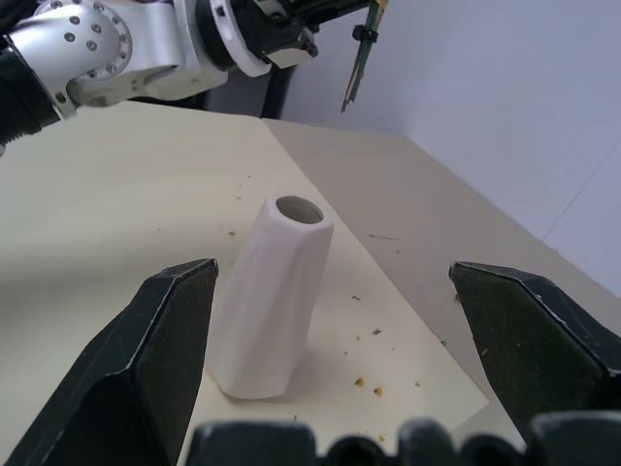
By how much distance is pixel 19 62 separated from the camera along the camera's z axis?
0.673 ft

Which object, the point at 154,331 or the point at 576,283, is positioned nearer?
the point at 154,331

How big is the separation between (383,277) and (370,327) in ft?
0.290

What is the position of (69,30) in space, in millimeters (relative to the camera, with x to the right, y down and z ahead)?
(-131, -112, 210)

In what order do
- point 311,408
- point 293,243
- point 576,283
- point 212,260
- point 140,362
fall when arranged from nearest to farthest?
1. point 140,362
2. point 212,260
3. point 293,243
4. point 311,408
5. point 576,283

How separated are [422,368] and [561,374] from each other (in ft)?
1.059

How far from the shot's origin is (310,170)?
2.062 feet

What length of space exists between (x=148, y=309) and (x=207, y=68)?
0.695 feet

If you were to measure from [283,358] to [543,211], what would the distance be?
0.615 m

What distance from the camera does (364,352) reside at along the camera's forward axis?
35.5 centimetres

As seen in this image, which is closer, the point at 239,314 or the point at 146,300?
the point at 146,300

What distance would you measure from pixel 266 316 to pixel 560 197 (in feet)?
2.062

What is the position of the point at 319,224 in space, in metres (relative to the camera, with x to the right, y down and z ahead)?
(0.008, -0.004, 0.217)

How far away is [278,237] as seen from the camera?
0.214m

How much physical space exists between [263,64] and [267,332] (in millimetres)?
167

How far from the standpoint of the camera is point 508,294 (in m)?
0.078

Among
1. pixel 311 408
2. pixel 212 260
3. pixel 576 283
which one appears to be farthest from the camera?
pixel 576 283

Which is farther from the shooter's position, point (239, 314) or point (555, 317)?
point (239, 314)

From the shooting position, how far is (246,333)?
9.67 inches

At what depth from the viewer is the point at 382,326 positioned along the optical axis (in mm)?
392

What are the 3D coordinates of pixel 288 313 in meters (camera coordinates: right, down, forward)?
(-0.010, 0.049, 0.233)

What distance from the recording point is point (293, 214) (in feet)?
0.755

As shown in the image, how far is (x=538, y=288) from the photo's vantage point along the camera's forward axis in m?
0.074
